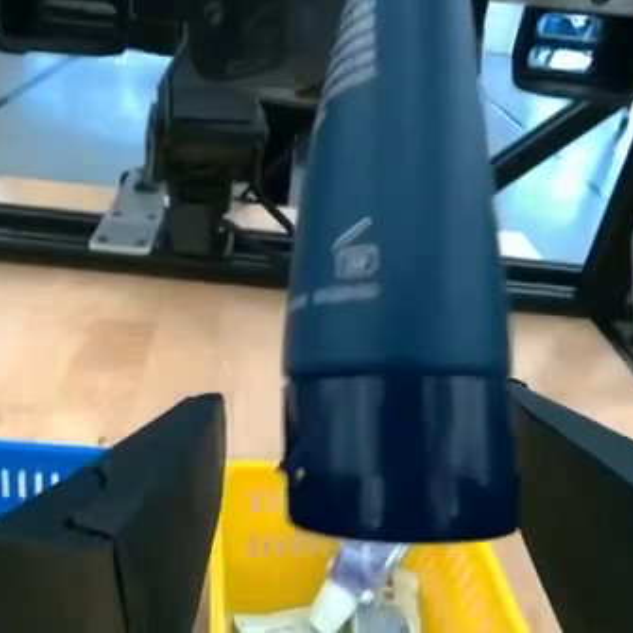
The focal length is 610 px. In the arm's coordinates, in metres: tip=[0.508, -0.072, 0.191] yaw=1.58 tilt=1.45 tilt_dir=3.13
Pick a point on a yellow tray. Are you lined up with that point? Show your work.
Yellow tray: at (271, 558)
Where the gripper would land if lowered straight down: (356, 405)
Error right in the picture ≈ -0.001 m
Error up in the picture ≈ 0.110 m, after correcting for the viewing angle (in raw pixels, the point is below the landing spot)
Picture right, in the arm's axes = (cos(yaw), sin(yaw)) = (cos(1.58), sin(1.58)) = (-0.009, 1.000)
Picture up, in the arm's axes = (-sin(yaw), cos(yaw)) = (-1.000, -0.009)
Move = error right * picture right + error up * picture up = -0.001 * (-0.009, 1.000) + 0.110 * (-1.000, -0.009) = (-0.110, -0.002) m
New position = tip + move = (0.508, -0.072) + (-0.110, -0.002) = (0.398, -0.074) m
Length of the move = sqrt((-0.110)^2 + (-0.002)^2) = 0.110 m
Lined up (within 0.02 m)? 0.110 >= 0.02, so no
